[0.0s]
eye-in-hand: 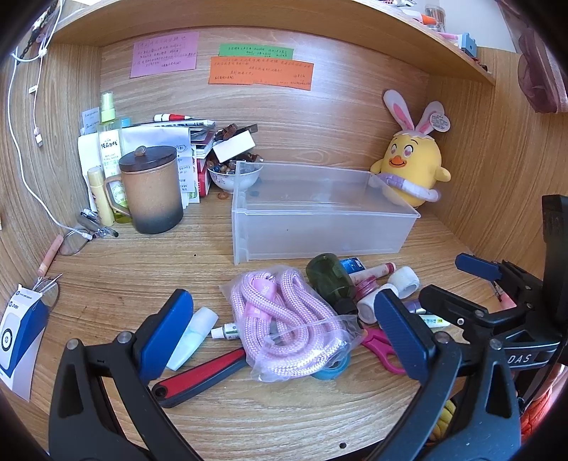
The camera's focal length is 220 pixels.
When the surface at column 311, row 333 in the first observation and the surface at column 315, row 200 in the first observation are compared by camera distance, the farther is the surface at column 315, row 200 in the first observation.
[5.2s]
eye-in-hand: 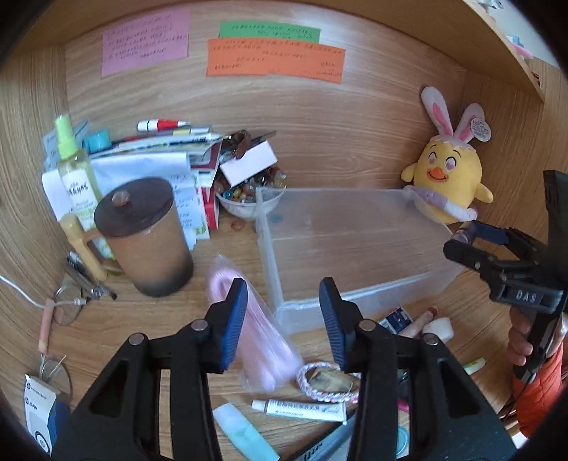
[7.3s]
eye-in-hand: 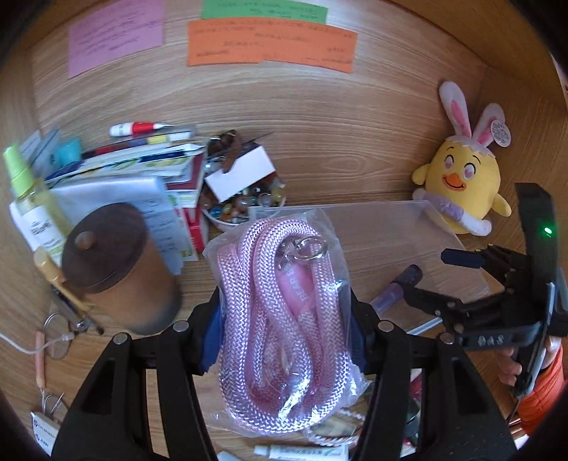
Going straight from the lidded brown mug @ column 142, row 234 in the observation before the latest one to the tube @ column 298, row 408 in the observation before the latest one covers 20.3 centimeters.
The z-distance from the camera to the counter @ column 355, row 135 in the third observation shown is 30.5 centimeters.
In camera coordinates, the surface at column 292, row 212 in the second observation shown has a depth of 30.1 centimeters.
